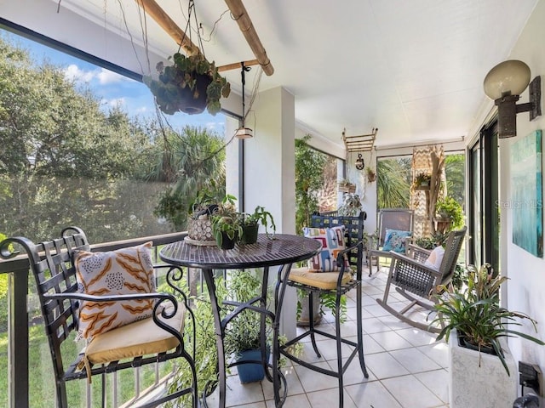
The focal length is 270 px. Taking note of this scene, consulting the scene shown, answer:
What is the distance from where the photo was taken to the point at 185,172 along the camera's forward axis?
6.93 feet

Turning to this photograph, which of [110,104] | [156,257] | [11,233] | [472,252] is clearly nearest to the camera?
[11,233]

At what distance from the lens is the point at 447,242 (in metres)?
2.65

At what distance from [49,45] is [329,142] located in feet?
14.2

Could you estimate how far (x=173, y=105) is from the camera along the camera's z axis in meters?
1.25

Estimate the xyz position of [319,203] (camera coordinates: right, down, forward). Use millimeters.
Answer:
(839, -8, 4848)

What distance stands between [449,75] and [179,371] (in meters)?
3.01

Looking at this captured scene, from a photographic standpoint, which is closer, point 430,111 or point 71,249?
point 71,249

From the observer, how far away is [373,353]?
236cm

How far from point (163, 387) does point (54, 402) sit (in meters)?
0.67

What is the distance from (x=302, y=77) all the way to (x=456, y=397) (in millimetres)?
2429

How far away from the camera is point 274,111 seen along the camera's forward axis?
8.21 ft

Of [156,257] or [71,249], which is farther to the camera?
[156,257]

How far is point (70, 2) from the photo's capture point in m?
1.40

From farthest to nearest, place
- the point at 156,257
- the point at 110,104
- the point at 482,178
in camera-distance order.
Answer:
the point at 482,178
the point at 156,257
the point at 110,104

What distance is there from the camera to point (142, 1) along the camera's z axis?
3.78 ft

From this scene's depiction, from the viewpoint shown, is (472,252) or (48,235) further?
(472,252)

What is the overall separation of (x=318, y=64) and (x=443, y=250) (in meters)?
2.28

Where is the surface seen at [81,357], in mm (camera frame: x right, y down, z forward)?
(-789, 635, 1127)

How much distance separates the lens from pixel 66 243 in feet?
4.22

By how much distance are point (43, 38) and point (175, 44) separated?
739 mm

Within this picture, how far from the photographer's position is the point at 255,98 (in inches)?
103

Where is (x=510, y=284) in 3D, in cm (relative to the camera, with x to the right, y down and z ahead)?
(168, 57, 193)
